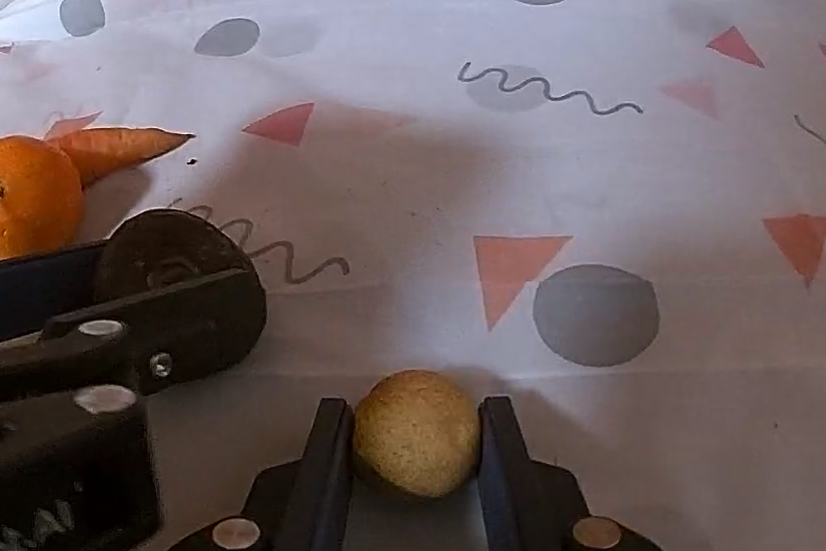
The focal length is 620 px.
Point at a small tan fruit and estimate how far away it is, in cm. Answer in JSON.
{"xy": [418, 431], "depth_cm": 10.5}
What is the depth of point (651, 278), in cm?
14.8
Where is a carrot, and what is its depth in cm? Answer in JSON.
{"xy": [101, 151], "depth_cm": 19.3}
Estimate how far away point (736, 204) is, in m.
0.163
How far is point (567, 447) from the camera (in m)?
0.119
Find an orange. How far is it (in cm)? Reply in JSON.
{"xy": [28, 182], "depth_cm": 15.4}
